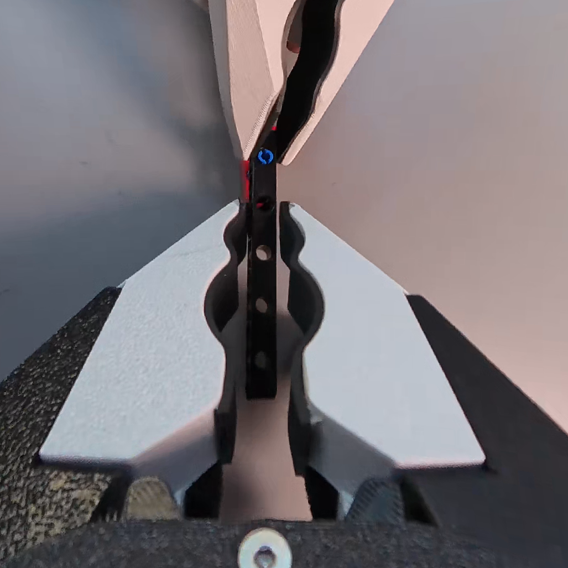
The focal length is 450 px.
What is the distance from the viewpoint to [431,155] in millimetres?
183

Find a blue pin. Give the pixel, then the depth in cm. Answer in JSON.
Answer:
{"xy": [264, 157], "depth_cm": 14.4}

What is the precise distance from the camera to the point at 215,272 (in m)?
0.100

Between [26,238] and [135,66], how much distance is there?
78 mm

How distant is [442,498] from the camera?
2.47 inches

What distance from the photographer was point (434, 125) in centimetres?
18.6

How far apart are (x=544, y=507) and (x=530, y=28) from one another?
22.5 centimetres

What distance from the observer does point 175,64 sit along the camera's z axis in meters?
0.168

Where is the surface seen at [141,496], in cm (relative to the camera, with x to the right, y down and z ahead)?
(-1.9, 2.7, 6.0)

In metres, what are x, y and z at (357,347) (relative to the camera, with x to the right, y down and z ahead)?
(0.013, 0.011, 0.084)

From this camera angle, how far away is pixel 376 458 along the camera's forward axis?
6.8 centimetres

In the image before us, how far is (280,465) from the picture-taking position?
15.0cm

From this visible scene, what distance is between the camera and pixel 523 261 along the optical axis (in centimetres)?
18.2
